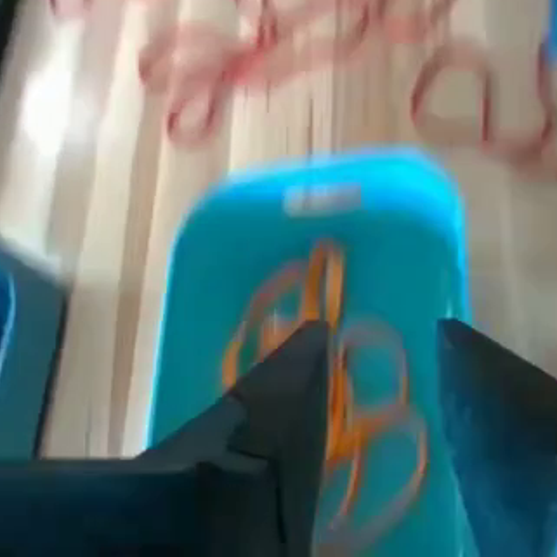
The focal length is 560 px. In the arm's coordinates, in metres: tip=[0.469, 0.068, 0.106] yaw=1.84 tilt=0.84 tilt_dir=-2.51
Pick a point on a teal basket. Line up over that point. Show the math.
Teal basket: pixel (373, 202)
Where the gripper would land: (480, 418)
Error right in the image ≈ -0.024 m
Error up in the image ≈ 0.073 m
Image right, in the arm's axes = (cos(yaw), sin(yaw)) = (cos(1.84), sin(1.84)) = (-0.266, 0.964)
Image up, in the arm's axes = (-sin(yaw), cos(yaw)) = (-0.964, -0.266)
Move = error right × image right + error up × image up = -0.024 × (-0.266, 0.964) + 0.073 × (-0.964, -0.266) = (-0.064, -0.043) m
Goal = tip + move = (0.469, 0.068) + (-0.064, -0.043) = (0.405, 0.025) m
Length of the move = √((-0.064)² + (-0.043)²) = 0.077 m
Lined up before moving (within 0.02 m)? 0.077 ≥ 0.02, so no
